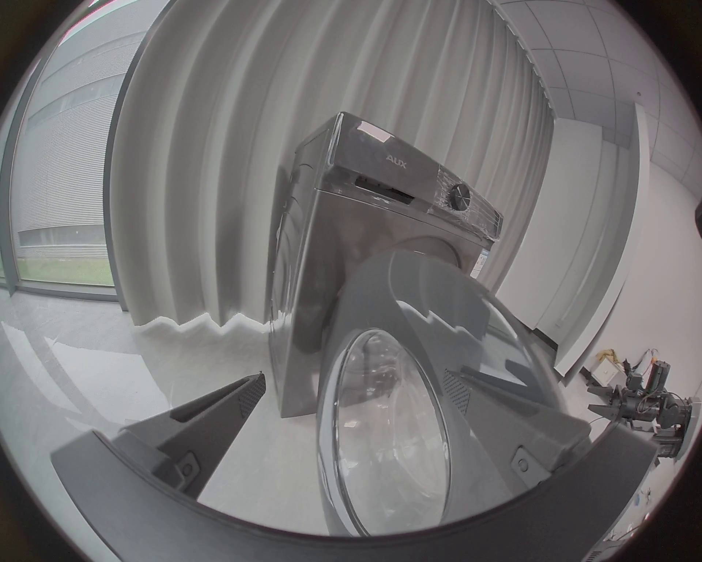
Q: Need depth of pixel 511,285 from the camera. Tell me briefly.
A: 200.9 cm.
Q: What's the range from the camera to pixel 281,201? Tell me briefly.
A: Roughly 67.4 cm from the viewpoint.
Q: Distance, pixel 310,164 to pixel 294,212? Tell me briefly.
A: About 11.8 cm apart.
